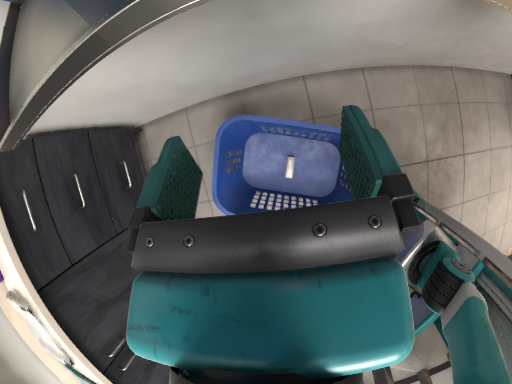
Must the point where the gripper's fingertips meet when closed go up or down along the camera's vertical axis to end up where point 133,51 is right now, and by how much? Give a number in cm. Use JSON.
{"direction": "up", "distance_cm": 26.4}

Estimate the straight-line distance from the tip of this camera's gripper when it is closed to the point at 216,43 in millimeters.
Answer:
451

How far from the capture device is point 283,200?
964 millimetres

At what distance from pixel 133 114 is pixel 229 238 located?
3.208 ft

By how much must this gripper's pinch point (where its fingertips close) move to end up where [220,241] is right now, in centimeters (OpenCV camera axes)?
(-1.6, 4.6, -6.0)

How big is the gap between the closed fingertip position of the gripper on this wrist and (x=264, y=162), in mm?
900

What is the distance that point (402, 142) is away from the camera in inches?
34.74

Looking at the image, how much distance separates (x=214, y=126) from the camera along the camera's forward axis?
3.326ft

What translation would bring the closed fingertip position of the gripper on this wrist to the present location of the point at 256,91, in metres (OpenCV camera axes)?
(-0.002, -0.442, 0.810)

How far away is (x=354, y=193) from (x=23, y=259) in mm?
795

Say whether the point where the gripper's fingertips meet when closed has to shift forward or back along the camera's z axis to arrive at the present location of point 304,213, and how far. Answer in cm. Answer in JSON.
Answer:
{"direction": "back", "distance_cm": 6.1}

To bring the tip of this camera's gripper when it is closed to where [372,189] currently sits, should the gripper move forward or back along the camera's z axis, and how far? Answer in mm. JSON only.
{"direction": "back", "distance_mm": 48}

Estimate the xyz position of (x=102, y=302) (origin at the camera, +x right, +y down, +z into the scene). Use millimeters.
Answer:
(-585, 421, 599)

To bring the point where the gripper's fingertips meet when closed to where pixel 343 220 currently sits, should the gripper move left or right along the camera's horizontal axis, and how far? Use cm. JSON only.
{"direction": "right", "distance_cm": 2.2}

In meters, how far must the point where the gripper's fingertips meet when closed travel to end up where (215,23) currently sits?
0.378

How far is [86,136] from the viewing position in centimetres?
66.6

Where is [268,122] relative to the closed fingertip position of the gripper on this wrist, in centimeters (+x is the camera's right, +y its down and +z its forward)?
(3.9, -20.9, 58.8)

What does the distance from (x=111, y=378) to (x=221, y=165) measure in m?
0.987

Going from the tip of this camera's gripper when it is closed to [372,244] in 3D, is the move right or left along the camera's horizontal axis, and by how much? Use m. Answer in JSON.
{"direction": "right", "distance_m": 0.030}

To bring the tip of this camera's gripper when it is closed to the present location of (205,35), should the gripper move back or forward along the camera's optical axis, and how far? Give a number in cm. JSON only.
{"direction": "forward", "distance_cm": 24.5}
